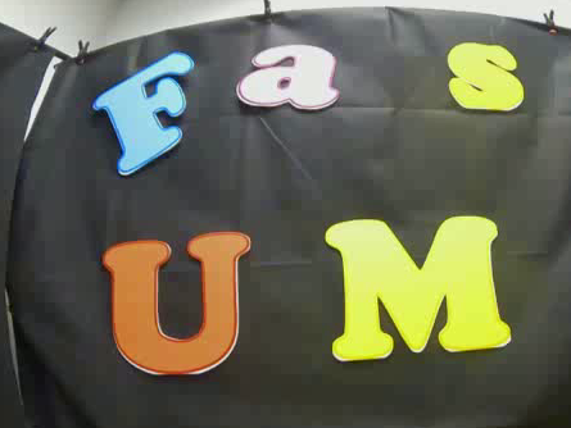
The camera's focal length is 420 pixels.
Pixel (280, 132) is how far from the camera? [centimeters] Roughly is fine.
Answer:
Depth: 87 centimeters.
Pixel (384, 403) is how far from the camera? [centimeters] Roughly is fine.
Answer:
Depth: 61 centimeters.
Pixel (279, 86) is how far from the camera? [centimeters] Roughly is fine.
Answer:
Depth: 93 centimeters.
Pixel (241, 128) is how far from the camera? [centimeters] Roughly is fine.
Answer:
Depth: 88 centimeters.
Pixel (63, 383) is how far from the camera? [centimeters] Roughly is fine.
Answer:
Depth: 68 centimeters.
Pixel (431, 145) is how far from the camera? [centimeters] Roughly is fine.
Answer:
Depth: 82 centimeters.
